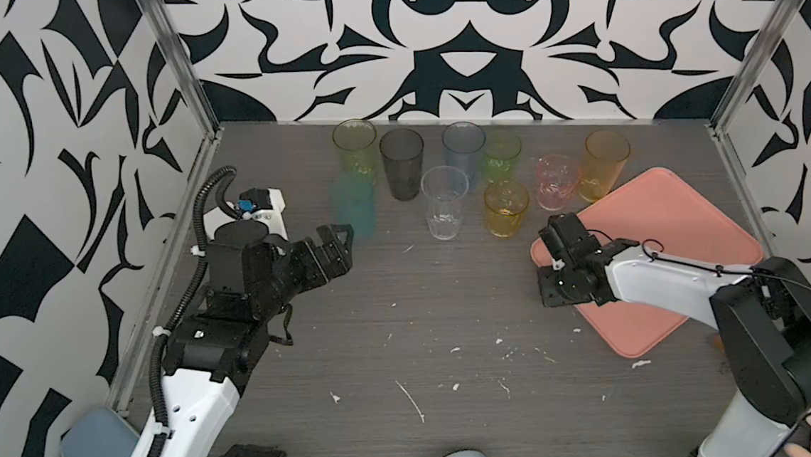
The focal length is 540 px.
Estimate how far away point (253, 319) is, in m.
0.574
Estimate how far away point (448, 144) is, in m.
1.019
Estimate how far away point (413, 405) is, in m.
0.849
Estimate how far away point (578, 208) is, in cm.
109.0
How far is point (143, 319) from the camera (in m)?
0.992
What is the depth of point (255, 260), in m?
0.576
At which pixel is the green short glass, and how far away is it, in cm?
(501, 149), 107.4 cm
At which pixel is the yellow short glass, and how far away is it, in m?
(505, 201), 1.046 m
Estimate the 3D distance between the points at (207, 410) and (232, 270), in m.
0.135
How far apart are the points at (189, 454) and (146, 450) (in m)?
0.035
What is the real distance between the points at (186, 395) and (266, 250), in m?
0.158
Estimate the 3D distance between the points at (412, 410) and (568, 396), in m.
0.247
